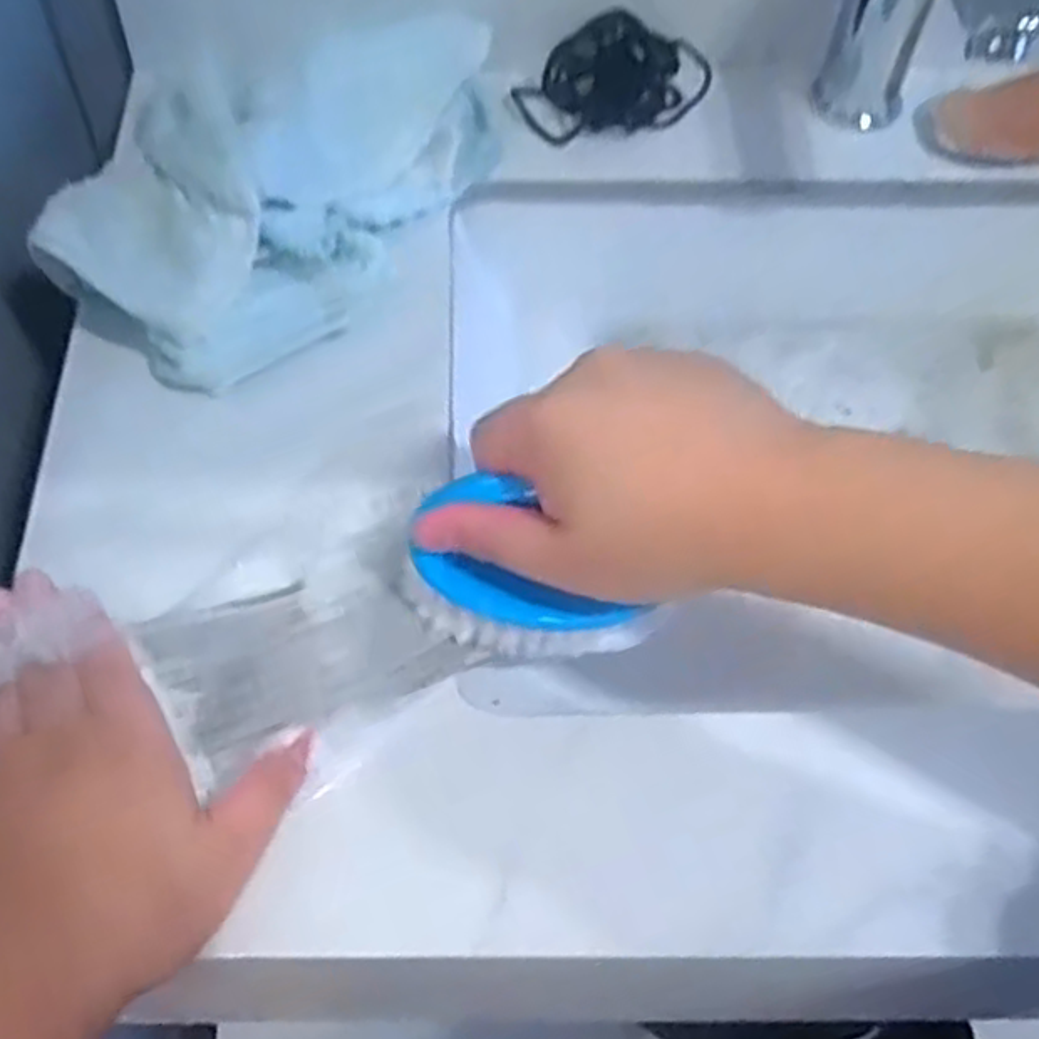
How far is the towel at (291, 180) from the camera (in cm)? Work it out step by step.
Edges: (477, 20), (151, 373)
True size ≈ 22.8 cm
Apparent size = sqrt((477 - 151)^2 + (373 - 20)^2) = 481 px
Focal length ≈ 1010 px
Depth = focal length * true size / apparent size = 1010 * 22.8 / 481 = 47.9 cm
